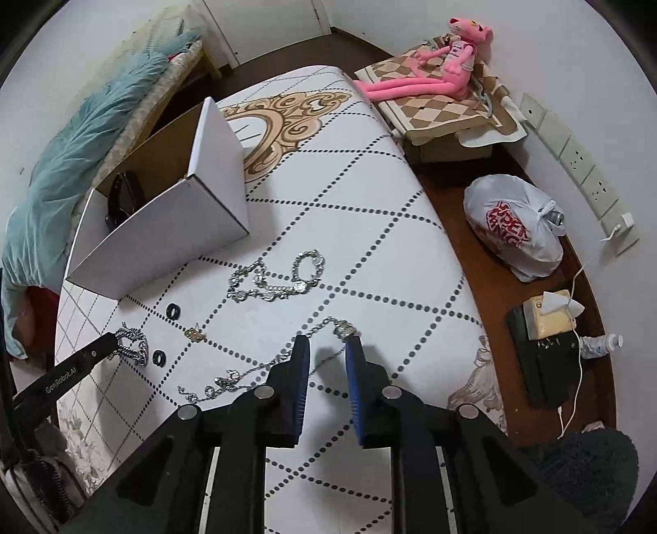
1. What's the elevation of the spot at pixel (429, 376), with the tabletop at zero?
0.000 metres
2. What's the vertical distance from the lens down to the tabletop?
0.140 metres
